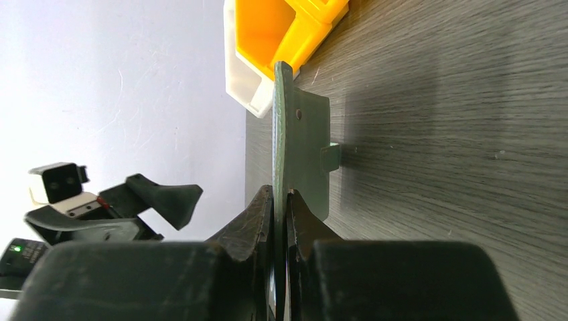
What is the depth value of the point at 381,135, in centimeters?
20.4

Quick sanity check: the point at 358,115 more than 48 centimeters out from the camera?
no

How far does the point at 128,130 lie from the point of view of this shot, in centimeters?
70.9

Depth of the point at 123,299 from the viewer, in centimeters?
3.0

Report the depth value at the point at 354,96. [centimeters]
23.7

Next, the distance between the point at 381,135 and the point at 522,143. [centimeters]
9.3

